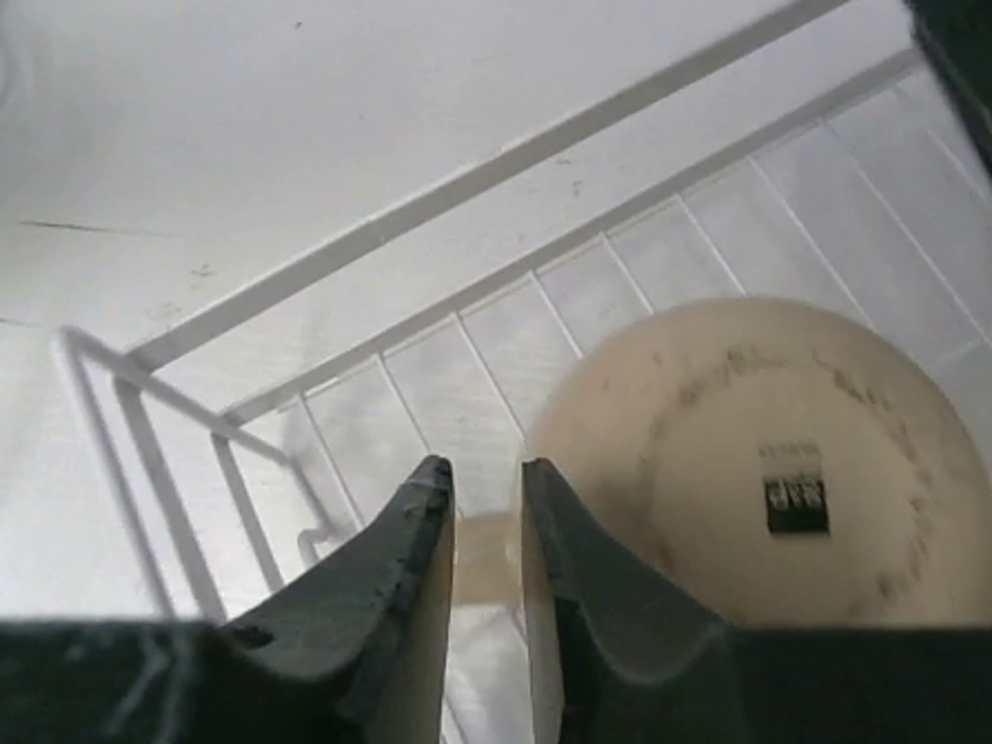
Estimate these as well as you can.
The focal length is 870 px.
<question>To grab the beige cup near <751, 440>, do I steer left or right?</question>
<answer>right</answer>
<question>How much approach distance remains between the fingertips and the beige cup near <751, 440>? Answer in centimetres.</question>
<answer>approximately 0.7 centimetres</answer>
